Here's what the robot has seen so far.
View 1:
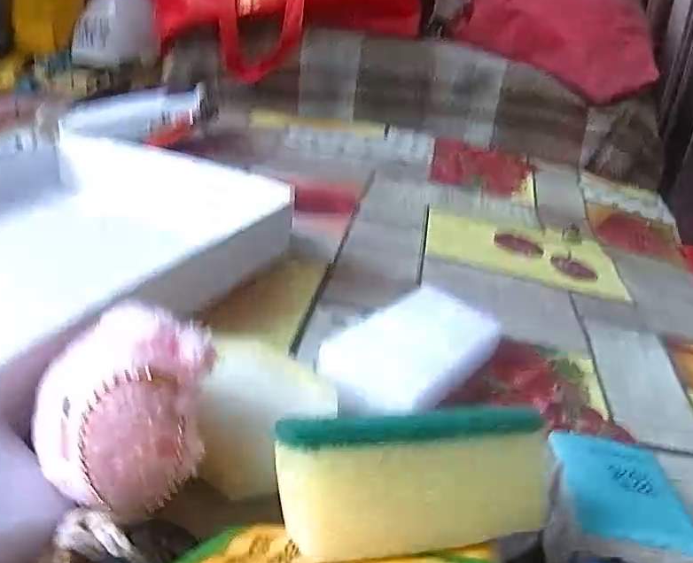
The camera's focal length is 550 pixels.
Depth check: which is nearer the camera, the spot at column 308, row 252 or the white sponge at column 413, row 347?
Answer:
The white sponge at column 413, row 347
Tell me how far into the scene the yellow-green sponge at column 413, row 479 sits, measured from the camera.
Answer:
10.1 cm
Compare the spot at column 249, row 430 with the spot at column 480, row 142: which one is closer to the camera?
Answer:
The spot at column 249, row 430
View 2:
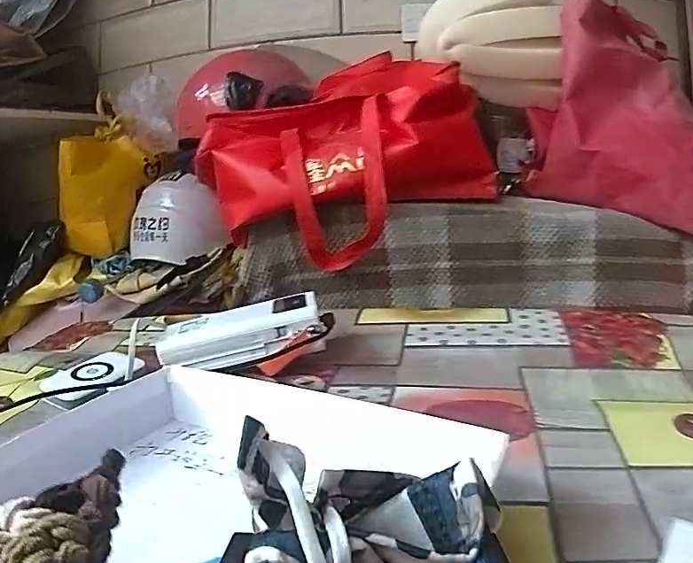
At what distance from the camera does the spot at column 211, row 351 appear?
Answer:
45.1 cm
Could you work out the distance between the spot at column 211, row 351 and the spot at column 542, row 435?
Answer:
27.4 cm
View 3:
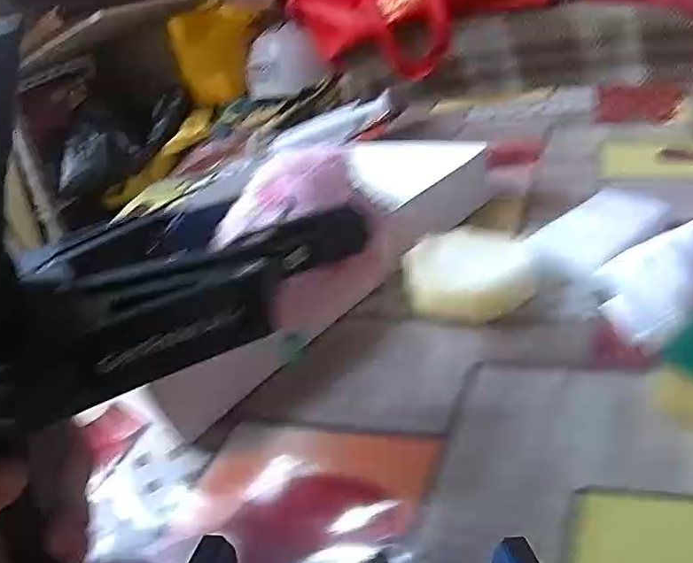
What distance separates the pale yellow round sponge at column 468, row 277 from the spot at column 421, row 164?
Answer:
18.8 cm
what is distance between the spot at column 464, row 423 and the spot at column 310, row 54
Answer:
93.6 cm
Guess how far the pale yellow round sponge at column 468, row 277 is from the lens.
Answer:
26.1 cm
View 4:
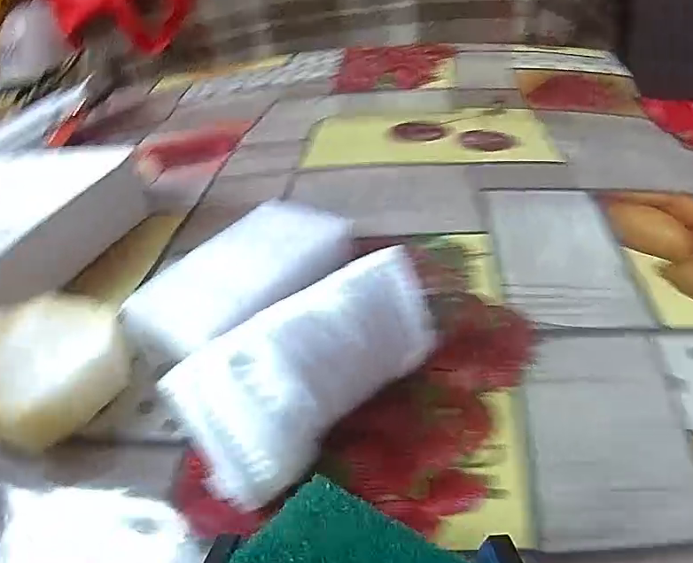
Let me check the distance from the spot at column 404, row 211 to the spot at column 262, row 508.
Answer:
17.1 cm
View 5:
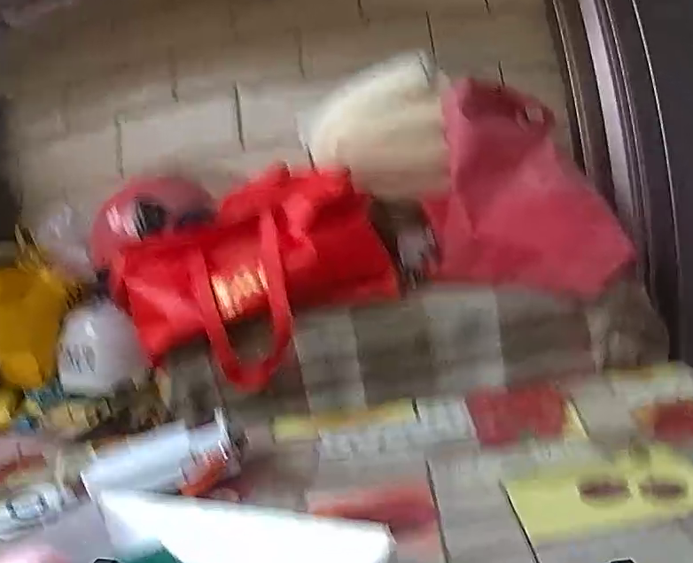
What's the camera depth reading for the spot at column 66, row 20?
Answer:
109.6 cm
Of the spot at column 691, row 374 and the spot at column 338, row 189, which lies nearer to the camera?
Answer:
The spot at column 691, row 374
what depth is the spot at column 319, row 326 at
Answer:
74.3 cm
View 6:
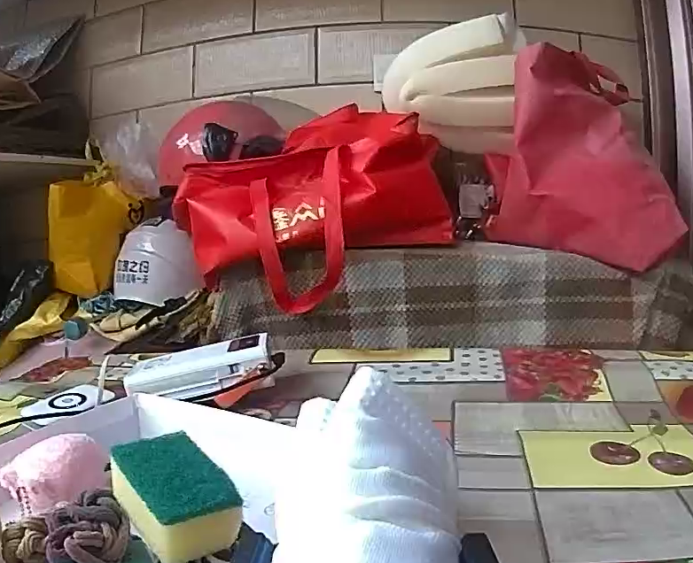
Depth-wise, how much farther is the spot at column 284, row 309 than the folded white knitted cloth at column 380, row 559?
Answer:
68.3 cm
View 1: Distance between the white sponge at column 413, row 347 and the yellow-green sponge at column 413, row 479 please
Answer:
13.6 cm
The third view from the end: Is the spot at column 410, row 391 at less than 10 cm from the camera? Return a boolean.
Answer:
False
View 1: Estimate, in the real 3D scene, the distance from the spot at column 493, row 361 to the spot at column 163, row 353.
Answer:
17.7 cm
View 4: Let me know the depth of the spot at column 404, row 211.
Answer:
27.1 cm
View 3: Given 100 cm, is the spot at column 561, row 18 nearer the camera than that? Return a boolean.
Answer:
True
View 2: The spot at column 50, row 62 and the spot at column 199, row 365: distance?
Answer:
85.4 cm
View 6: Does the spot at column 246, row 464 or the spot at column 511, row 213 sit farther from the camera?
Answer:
The spot at column 511, row 213
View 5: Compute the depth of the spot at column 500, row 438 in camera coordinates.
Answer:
47.8 cm
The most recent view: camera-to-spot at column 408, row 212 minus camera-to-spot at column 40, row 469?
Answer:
49.1 cm
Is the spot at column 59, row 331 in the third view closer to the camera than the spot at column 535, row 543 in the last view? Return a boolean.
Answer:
True
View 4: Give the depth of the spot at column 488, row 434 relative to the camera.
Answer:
15.3 cm
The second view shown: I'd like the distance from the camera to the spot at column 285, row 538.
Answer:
10.0 cm
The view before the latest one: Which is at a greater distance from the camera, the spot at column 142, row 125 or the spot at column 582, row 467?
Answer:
The spot at column 142, row 125
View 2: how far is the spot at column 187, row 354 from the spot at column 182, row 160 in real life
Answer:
54.6 cm
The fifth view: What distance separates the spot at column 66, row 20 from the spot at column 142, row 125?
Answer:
39.3 cm
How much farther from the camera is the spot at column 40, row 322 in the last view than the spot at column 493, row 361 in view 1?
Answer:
63.6 cm
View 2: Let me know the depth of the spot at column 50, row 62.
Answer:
92.7 cm
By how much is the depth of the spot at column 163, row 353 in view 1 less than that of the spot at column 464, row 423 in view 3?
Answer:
6.4 cm
